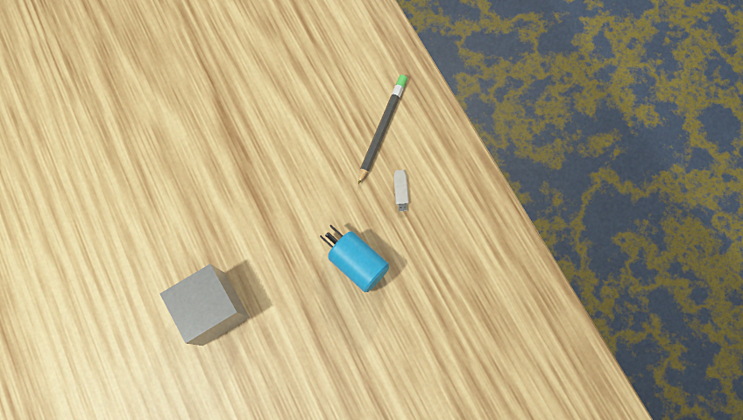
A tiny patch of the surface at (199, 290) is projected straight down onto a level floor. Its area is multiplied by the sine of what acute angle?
About 90 deg.
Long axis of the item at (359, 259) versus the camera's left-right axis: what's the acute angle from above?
About 42 deg.
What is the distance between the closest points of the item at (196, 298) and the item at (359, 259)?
About 8.6 centimeters.
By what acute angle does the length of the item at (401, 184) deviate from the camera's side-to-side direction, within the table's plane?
About 86 deg.
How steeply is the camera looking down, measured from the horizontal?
About 75 deg.
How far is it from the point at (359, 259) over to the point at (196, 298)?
About 13.7 centimeters.
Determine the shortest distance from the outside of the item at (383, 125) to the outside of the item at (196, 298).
About 14.6 centimeters.
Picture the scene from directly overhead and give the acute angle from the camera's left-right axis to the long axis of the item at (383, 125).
About 68 deg.
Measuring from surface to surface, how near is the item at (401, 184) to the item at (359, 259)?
About 4.6 centimeters.
